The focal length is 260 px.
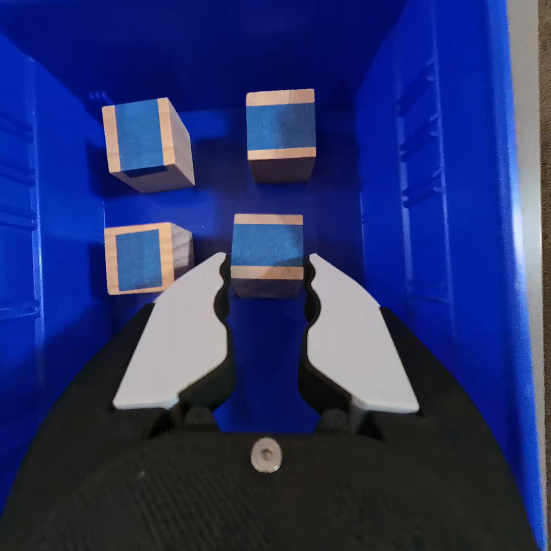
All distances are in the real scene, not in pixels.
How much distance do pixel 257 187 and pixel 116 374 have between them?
15.0cm

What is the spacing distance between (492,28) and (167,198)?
17.9cm

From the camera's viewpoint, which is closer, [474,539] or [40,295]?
[474,539]

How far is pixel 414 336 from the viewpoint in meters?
0.08

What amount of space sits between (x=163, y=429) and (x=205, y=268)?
0.213ft

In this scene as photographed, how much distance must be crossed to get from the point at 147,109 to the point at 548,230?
1.21m

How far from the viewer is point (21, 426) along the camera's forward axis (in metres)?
0.12

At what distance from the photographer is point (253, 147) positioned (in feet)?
0.48

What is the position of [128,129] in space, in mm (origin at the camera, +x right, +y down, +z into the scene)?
(-84, -83, 147)

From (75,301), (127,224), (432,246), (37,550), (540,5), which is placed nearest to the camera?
(37,550)

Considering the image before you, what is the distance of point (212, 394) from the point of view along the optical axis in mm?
72

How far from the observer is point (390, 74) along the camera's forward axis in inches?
5.57

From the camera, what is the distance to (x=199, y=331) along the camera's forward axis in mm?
82

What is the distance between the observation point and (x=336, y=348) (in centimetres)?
7.9

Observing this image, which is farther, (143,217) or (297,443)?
(143,217)

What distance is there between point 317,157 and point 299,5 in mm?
79

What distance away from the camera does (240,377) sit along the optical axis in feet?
0.61

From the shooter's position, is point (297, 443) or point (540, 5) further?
point (540, 5)

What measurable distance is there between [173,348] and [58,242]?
0.416 ft

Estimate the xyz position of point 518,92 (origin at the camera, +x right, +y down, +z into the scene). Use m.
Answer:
(0.168, -0.128, 0.187)

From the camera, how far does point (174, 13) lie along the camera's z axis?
12.2 cm

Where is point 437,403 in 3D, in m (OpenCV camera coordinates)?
(0.039, 0.031, 0.066)

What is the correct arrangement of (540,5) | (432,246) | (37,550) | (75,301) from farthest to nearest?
1. (540,5)
2. (75,301)
3. (432,246)
4. (37,550)
